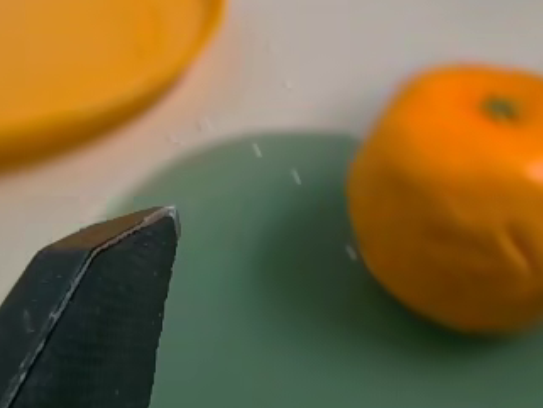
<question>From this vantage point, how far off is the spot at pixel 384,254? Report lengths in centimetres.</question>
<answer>16.5 cm.</answer>
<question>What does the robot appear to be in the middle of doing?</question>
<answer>Possibly reaching for a fruit</answer>
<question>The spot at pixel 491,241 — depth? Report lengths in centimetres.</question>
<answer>14.7 cm.</answer>
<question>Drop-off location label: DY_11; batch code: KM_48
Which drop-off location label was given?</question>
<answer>The drop-off location label is DY_11.</answer>
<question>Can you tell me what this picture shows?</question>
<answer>A dark gripper tip is near an orange citrus fruit resting on a green surface, with part of a yellow-orange rounded object at the top left on a pale background.</answer>
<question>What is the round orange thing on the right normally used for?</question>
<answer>It is a citrus fruit that is normally peeled and eaten.</answer>
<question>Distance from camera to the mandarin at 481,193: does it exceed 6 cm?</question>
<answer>Yes.</answer>
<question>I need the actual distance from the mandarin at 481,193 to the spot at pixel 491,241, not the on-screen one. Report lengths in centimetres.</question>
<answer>1.1 cm.</answer>
